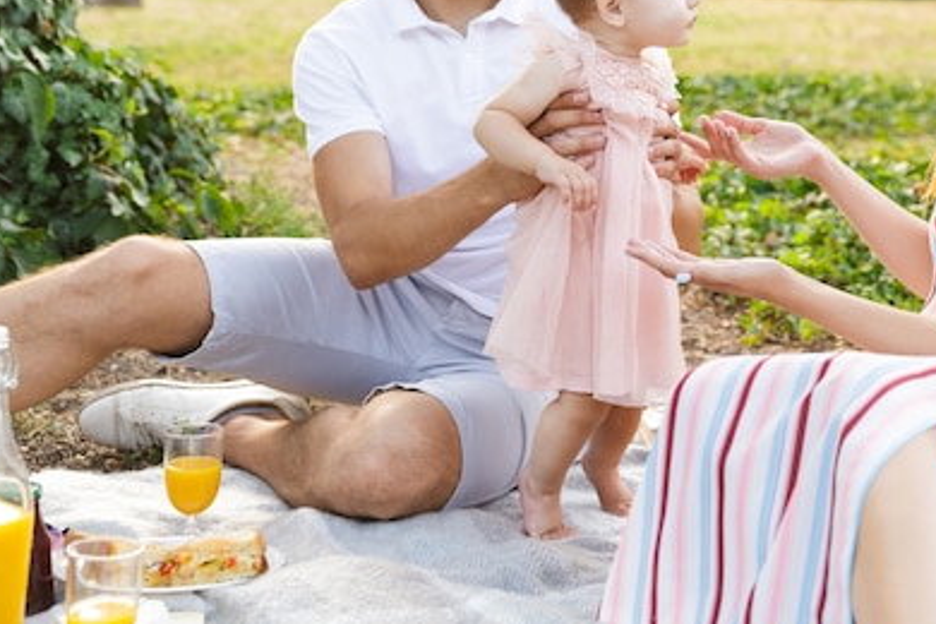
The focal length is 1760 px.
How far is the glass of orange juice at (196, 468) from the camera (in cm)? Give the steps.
Edges: (191, 423), (193, 526)
True size: about 18.0 cm
Size in the image = sqrt((193 - 191)^2 + (526 - 423)^2) = 103 px
Distance from the camera = focal length * true size / size in the image = 1760 * 18.0 / 103 = 307.6 cm
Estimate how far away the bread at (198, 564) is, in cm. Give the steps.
Edges: (143, 568), (267, 554)
True size: about 21.8 cm
Size in the image = sqrt((267 - 143)^2 + (568 - 554)^2) = 125 px
Distance from the camera = focal length * true size / size in the image = 1760 * 21.8 / 125 = 306.9 cm
